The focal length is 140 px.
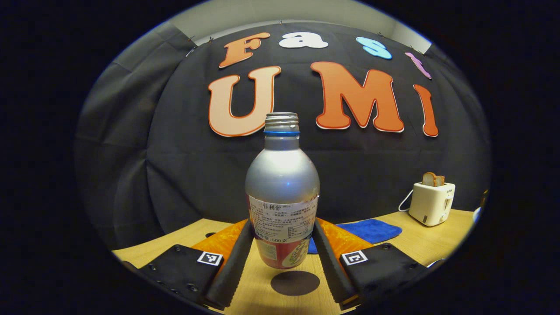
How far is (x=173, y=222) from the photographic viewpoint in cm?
47.5

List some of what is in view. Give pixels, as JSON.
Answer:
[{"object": "wooden table", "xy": [262, 293]}, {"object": "dark round coaster", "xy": [295, 282]}, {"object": "silver water bottle", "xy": [282, 175]}]

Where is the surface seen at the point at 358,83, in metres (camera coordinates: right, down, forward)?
(0.317, -0.357, 0.417)

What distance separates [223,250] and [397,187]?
62.6 centimetres

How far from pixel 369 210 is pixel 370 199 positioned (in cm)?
5.3

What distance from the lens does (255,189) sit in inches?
3.73

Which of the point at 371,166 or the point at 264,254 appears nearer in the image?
the point at 264,254

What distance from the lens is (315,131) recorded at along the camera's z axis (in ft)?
1.462

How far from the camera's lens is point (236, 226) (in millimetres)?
116

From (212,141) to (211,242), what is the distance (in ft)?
1.532

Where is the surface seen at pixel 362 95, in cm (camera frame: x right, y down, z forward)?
(32.0, -28.8, 41.6)

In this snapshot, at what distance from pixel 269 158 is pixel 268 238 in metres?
0.078

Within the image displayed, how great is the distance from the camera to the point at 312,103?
1.454 feet

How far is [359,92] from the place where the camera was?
1.369 feet

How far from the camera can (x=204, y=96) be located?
0.479 metres

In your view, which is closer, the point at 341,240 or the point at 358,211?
the point at 341,240

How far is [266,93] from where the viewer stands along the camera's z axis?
455 mm

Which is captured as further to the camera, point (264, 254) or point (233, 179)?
point (233, 179)
